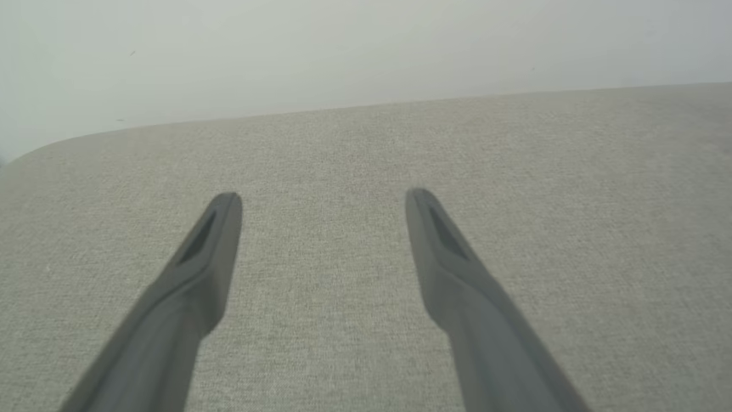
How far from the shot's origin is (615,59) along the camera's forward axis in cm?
64.1

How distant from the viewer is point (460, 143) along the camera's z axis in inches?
14.65

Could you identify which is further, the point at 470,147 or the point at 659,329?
the point at 470,147

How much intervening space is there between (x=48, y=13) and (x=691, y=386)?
0.824m

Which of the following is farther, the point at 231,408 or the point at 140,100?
the point at 140,100

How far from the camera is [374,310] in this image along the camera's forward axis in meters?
0.236

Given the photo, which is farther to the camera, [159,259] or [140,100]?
[140,100]

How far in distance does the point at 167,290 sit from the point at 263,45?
2.000 feet

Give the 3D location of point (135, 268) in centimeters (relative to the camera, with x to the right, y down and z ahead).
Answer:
(-15.3, 4.2, 27.0)

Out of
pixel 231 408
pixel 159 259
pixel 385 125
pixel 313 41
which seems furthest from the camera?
pixel 313 41

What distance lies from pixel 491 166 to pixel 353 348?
0.629 feet

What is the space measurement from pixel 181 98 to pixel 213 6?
16.7cm

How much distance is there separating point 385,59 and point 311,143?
0.303 meters

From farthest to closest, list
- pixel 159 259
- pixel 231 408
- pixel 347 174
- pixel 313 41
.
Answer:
pixel 313 41 > pixel 347 174 > pixel 159 259 > pixel 231 408

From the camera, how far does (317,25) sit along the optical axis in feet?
1.961

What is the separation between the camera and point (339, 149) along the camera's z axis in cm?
38.0

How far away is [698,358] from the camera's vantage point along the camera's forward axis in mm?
206

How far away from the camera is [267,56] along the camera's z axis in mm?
624

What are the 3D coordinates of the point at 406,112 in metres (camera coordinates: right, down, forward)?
(0.045, -0.104, 0.454)

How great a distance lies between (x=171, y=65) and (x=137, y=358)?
0.673 meters

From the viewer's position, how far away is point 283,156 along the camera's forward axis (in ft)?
1.236

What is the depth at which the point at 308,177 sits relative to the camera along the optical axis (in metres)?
0.343

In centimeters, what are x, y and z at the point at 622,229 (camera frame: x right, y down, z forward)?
(16.4, 1.5, 27.2)
